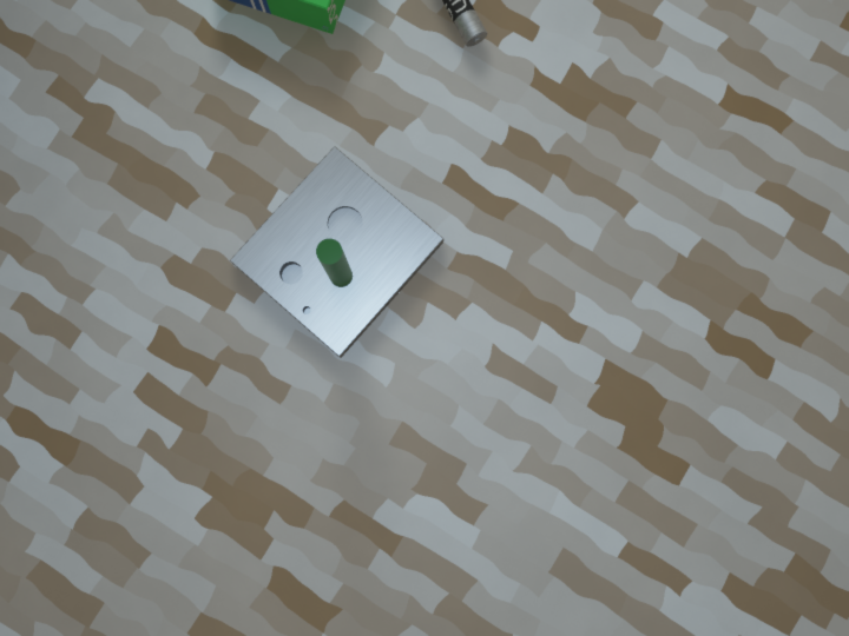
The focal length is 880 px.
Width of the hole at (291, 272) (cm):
1.3 cm
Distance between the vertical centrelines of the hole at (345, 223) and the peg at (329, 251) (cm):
3.1 cm
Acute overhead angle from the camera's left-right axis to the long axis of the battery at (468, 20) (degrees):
63 deg
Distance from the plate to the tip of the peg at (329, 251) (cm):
6.6 cm
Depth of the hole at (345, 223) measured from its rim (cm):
0.4 cm
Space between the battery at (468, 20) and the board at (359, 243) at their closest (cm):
9.9 cm
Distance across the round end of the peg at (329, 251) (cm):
1.3 cm
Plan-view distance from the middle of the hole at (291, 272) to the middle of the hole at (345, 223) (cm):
4.2 cm
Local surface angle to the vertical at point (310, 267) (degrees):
90 deg
